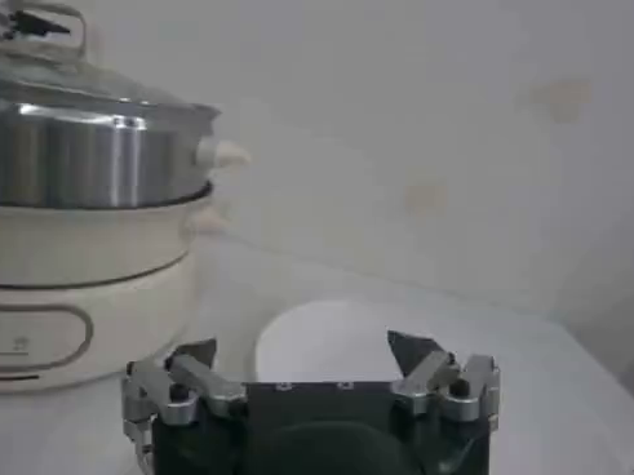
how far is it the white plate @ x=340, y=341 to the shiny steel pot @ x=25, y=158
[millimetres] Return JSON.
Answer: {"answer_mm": 344}
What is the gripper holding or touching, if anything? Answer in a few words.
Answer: Nothing
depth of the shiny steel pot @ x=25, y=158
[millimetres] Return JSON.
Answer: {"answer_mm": 237}
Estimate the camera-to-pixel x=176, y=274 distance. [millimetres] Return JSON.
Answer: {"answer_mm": 360}
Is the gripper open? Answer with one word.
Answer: Yes
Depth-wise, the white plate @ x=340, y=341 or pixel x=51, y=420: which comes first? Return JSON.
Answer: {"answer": "pixel x=51, y=420"}
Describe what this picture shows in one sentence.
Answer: A dark gripper with two fingers faces a white surface with a round white plate on it, next to a cream electric cooker with a steel pot and a lid on top, against a pale wall.
